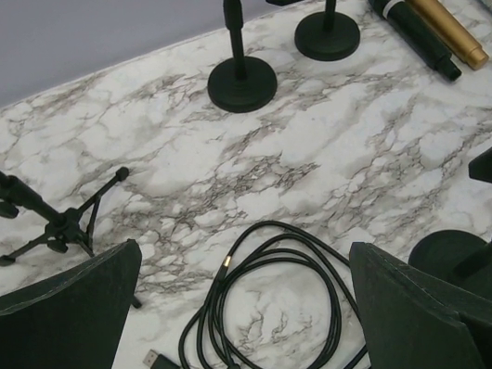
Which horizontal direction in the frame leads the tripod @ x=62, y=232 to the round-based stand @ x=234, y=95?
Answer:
right
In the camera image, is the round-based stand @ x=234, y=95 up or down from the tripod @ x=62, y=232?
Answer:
up
